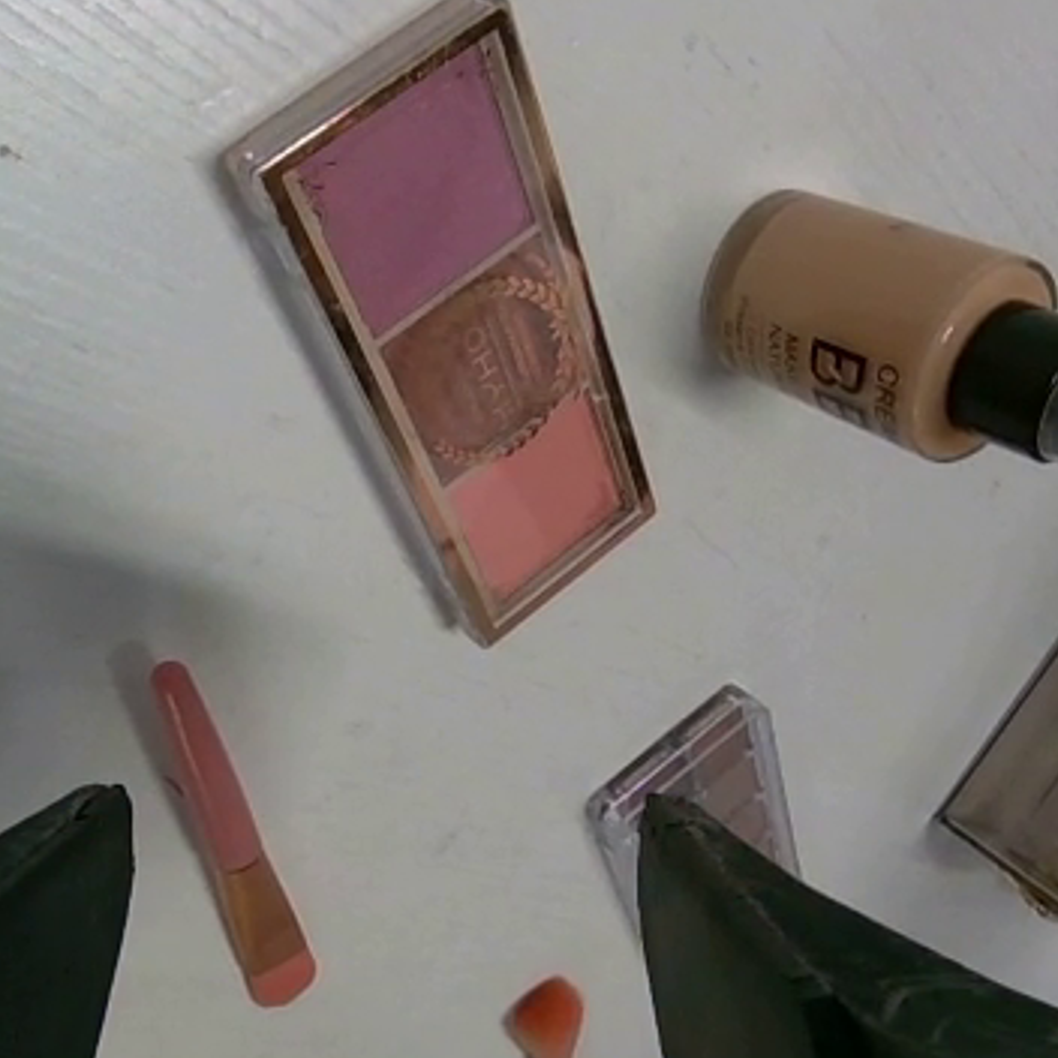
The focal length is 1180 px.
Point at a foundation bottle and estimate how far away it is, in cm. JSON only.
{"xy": [930, 338], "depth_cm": 19.4}
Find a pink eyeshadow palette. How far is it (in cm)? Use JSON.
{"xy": [407, 196], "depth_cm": 17.7}
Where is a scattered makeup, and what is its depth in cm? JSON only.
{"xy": [259, 924], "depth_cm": 24.7}
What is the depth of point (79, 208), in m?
0.159
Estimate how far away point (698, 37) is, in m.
0.199
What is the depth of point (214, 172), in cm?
16.7
